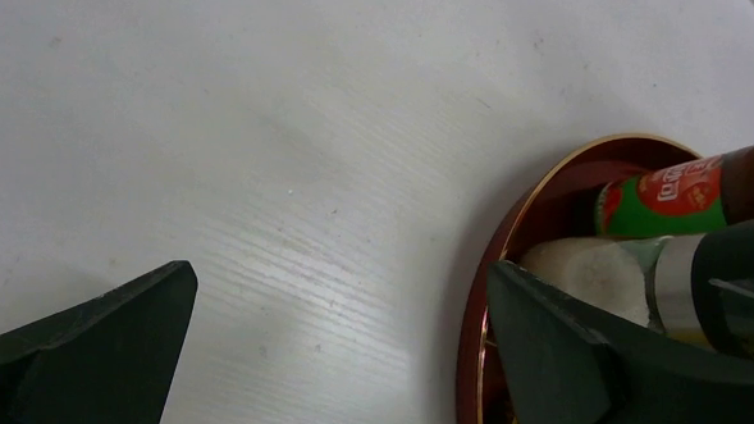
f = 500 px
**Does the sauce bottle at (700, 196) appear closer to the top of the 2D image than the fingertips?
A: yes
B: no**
A

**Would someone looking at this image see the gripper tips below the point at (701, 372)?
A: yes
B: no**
B

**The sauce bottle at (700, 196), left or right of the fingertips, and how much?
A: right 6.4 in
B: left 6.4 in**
A

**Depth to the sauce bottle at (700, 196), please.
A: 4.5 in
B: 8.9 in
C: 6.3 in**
B

